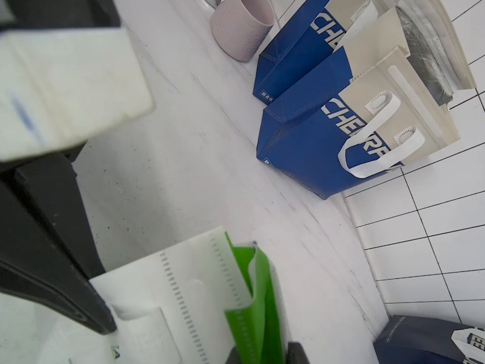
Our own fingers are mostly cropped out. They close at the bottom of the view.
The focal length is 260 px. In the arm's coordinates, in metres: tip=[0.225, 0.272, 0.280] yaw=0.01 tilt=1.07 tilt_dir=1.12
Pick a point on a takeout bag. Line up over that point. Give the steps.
Takeout bag: at (338, 131)
Spot straight below the gripper: (268, 358)
Offset right in the image: about 0.213 m
Offset up in the image: about 0.279 m
Image right, in the arm's axes = (cos(yaw), sin(yaw)) = (cos(0.01), sin(0.01)) = (1.000, 0.010)
Image up, in the arm's axes = (-sin(yaw), cos(yaw)) = (-0.010, 1.000)
Move = offset right * image right + offset up * image up = 0.213 * (1.000, 0.010) + 0.279 * (-0.010, 1.000) = (0.210, 0.281) m
Goal = tip + move = (0.225, 0.272) + (0.210, 0.281) = (0.435, 0.553) m
Length of the move = sqrt(0.210^2 + 0.281^2) = 0.351 m
Lined up before the move (within 0.02 m)? 0.351 >= 0.02, so no
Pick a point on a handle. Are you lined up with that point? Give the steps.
Handle: at (392, 157)
Spot straight below the gripper: (268, 358)
Offset right in the image: about 0.304 m
Offset up in the image: about 0.256 m
Image right, in the arm's axes = (cos(yaw), sin(yaw)) = (cos(0.01), sin(0.01)) = (1.000, 0.010)
Image up, in the arm's axes = (-sin(yaw), cos(yaw)) = (-0.010, 1.000)
Move = offset right * image right + offset up * image up = 0.304 * (1.000, 0.010) + 0.256 * (-0.010, 1.000) = (0.301, 0.259) m
Goal = tip + move = (0.225, 0.272) + (0.301, 0.259) = (0.526, 0.531) m
Length of the move = sqrt(0.301^2 + 0.259^2) = 0.397 m
Lined up (within 0.02 m)? 0.397 >= 0.02, so no
